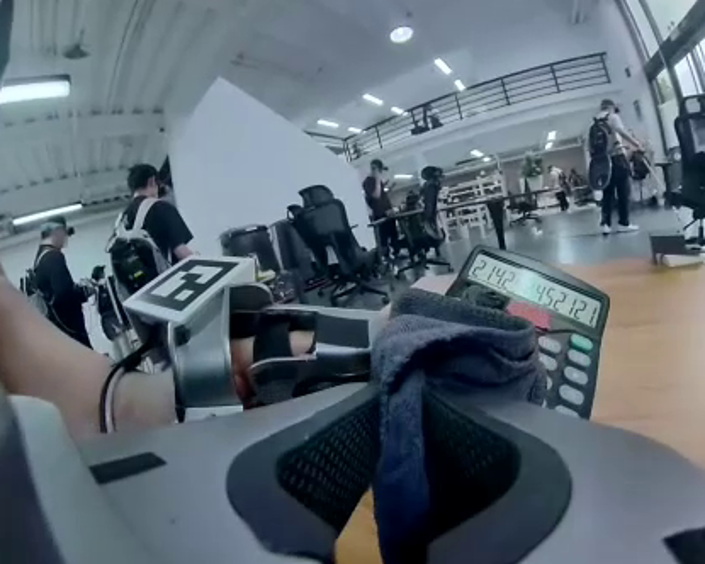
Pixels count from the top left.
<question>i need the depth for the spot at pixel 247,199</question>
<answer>343 cm.</answer>
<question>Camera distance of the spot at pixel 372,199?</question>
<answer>379 cm.</answer>
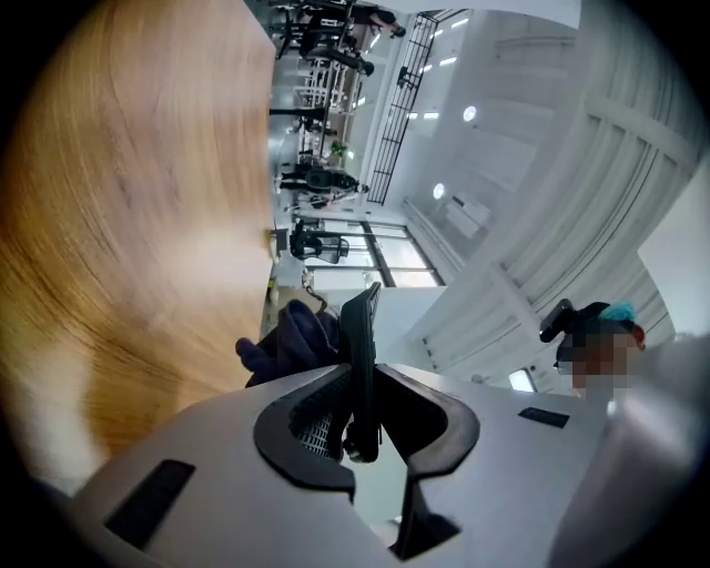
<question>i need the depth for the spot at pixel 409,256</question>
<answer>541 cm.</answer>
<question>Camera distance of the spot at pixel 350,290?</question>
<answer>355 cm.</answer>
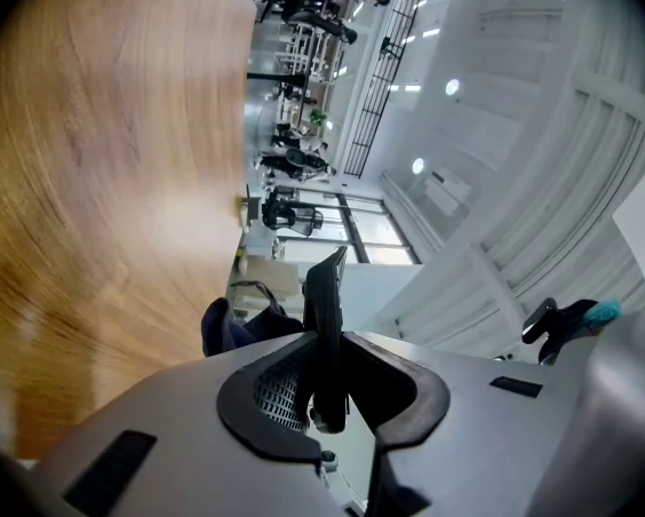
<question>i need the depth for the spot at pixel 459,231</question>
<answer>153 cm.</answer>
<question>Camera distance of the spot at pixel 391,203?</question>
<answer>612 cm.</answer>
